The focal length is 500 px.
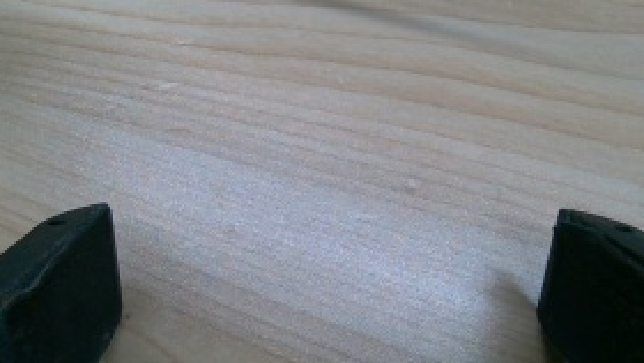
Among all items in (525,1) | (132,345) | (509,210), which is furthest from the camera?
(525,1)

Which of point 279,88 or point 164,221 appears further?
point 279,88

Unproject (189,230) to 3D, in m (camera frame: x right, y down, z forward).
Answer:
(-0.029, 0.011, 0.106)

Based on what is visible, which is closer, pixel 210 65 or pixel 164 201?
pixel 164 201

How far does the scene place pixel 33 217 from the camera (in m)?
0.105

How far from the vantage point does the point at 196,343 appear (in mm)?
94

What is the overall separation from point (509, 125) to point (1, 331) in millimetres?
113

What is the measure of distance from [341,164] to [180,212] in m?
0.038

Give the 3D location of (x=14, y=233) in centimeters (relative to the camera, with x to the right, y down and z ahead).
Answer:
(-6.6, 1.1, 10.2)

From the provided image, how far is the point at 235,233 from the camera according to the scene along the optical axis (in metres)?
0.106

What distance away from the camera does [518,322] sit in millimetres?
101

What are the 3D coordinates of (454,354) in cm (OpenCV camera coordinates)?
(2.5, 3.4, 9.6)

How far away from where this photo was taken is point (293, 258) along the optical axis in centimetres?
10.4

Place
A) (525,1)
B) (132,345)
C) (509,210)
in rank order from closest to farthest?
(132,345)
(509,210)
(525,1)

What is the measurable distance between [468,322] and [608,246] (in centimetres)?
3.3

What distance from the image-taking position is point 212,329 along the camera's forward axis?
3.75 inches

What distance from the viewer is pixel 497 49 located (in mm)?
138

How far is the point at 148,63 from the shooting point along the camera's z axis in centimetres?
12.8

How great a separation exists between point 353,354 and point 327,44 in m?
0.080

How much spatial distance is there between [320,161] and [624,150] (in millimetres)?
72

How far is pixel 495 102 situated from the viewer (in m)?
0.129

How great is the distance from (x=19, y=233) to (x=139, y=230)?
2.6 cm

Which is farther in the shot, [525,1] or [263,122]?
[525,1]
